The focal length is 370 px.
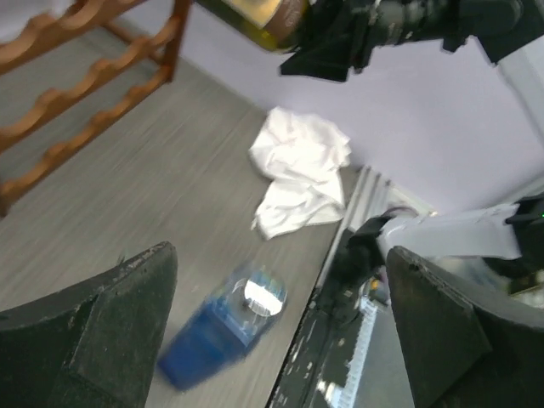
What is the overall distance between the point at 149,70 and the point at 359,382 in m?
0.730

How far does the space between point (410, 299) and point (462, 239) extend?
42.0 cm

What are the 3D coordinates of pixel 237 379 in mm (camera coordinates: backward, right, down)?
(-534, -50, 256)

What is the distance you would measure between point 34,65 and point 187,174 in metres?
0.339

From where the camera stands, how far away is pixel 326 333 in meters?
0.625

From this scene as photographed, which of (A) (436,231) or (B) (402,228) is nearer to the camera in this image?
(A) (436,231)

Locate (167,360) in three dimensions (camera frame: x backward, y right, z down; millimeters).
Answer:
(-435, -123, 185)

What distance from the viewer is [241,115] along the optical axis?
83.0 centimetres

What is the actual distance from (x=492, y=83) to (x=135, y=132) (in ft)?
2.205

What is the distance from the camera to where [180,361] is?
0.403 meters

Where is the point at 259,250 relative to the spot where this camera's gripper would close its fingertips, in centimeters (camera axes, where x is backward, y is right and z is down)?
(-51.4, -2.5, 6.5)

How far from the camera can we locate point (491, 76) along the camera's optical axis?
2.166 feet

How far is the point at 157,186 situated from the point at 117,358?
0.579 meters

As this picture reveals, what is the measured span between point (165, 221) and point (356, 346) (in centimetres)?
39.4

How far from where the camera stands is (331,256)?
0.714 meters

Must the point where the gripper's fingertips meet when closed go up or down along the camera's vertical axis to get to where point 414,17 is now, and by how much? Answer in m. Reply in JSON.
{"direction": "up", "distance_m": 0.215}

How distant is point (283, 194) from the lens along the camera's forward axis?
2.421 ft

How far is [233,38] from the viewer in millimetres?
802

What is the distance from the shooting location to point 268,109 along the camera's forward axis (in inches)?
34.45

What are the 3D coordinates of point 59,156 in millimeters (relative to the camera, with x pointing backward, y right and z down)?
(-579, -329, -73)

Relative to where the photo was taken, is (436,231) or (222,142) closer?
(436,231)

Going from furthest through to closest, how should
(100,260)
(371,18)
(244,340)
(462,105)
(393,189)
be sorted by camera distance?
(393,189) > (462,105) > (100,260) > (371,18) > (244,340)

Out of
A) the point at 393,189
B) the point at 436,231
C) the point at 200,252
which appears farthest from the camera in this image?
the point at 393,189

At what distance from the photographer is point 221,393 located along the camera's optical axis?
1.693ft

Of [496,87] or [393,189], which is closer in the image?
[496,87]

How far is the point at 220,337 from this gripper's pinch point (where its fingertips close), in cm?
19.4

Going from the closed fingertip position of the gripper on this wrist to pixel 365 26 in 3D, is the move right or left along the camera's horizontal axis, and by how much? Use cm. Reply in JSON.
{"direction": "right", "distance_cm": 9.1}
